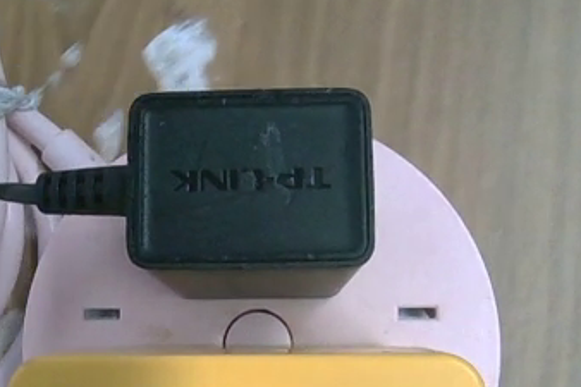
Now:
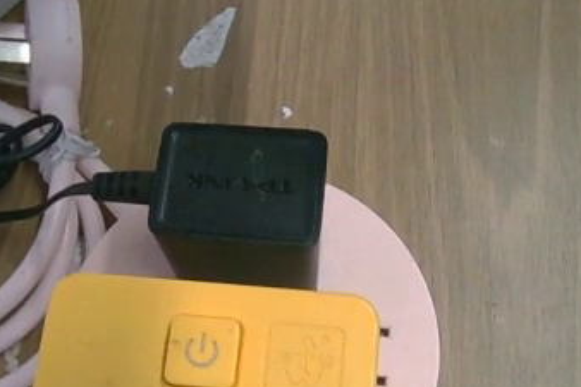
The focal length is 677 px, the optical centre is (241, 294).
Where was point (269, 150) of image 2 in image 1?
moved
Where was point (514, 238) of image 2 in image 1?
out of view
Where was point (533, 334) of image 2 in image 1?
out of view
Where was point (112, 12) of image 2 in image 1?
out of view
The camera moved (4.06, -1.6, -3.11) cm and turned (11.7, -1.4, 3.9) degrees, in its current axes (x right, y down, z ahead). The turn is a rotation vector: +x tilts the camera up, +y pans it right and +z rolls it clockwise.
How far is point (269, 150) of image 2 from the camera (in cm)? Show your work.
Same point in image 1: it moved, so can't triangulate
Estimated depth ~ 13.8 cm
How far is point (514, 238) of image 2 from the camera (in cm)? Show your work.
Same point in image 1: out of view, so can't triangulate
Estimated depth ~ 20.7 cm
